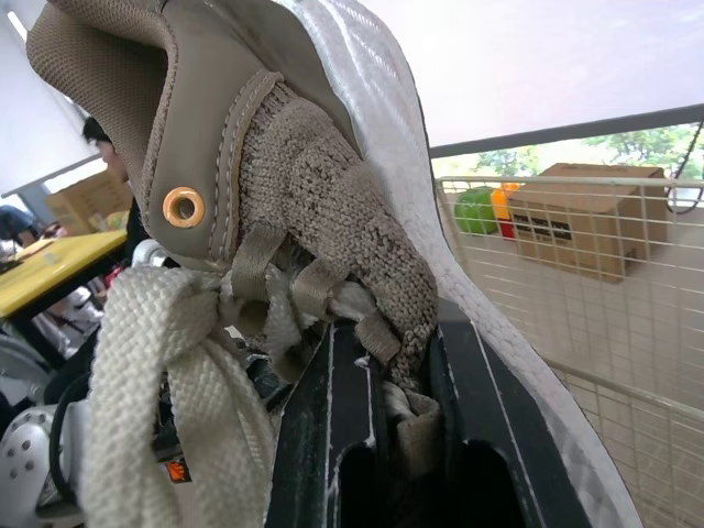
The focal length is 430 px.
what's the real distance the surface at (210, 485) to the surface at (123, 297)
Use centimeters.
3.6 centimeters

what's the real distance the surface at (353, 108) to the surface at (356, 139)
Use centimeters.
1.0 centimeters

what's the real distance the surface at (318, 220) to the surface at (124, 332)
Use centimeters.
3.7 centimeters

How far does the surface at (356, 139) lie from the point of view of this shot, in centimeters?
10.4 centimeters

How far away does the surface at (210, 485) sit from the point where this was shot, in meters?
0.074 meters

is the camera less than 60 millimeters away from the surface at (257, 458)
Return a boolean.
false

